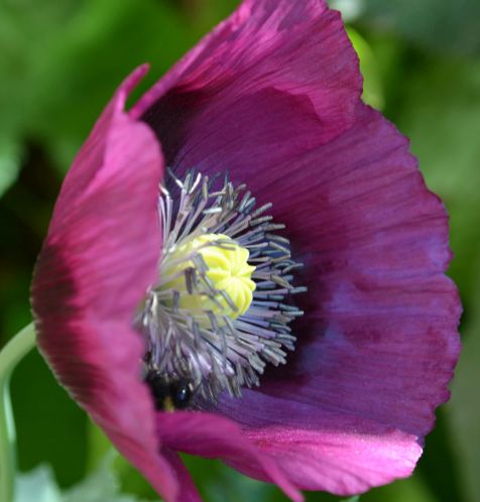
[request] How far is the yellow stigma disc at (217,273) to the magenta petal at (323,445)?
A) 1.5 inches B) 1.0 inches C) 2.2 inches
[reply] A
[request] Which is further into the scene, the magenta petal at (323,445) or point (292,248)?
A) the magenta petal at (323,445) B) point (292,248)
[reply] B
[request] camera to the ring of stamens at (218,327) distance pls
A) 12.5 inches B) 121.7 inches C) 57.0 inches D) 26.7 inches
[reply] A
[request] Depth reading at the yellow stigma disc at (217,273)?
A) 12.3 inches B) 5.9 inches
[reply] A
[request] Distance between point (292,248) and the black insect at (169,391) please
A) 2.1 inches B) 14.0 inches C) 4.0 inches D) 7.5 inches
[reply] A
